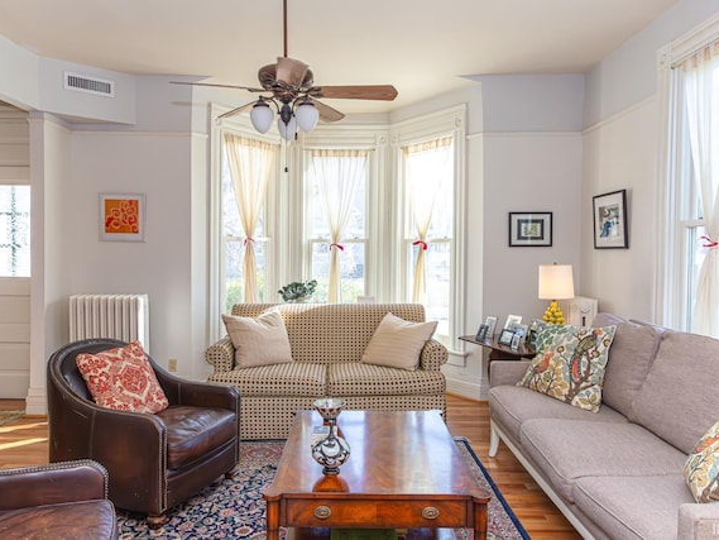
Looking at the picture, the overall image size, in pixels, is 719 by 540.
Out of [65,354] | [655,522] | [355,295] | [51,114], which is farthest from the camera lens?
[355,295]

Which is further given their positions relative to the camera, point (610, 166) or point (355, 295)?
point (355, 295)

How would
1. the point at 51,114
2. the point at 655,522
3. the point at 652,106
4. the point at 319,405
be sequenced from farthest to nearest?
the point at 51,114 > the point at 652,106 > the point at 319,405 > the point at 655,522

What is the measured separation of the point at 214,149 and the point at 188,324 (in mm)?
1594

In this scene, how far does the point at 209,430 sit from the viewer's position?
2734mm

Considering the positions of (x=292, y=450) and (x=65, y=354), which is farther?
(x=65, y=354)

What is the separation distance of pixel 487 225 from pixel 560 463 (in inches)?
106

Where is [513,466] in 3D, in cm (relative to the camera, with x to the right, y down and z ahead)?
(96, 122, 331)

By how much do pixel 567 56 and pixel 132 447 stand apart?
4.04 meters

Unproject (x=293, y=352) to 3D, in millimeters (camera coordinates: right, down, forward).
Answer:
(-516, 643, 4124)

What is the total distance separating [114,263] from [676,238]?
14.1 feet

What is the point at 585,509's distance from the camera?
78.7 inches

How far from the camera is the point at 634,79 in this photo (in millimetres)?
3719

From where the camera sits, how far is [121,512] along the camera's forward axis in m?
2.65

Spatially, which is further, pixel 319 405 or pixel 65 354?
pixel 65 354

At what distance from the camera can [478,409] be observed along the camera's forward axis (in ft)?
14.7

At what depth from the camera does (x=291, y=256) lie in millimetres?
5519

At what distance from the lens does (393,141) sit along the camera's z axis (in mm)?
5433

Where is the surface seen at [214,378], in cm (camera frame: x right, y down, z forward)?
(-101, 75, 364)

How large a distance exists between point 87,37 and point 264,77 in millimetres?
2051

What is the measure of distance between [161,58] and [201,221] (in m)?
1.38

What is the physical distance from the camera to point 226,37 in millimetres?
3755

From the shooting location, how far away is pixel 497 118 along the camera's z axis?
460 centimetres
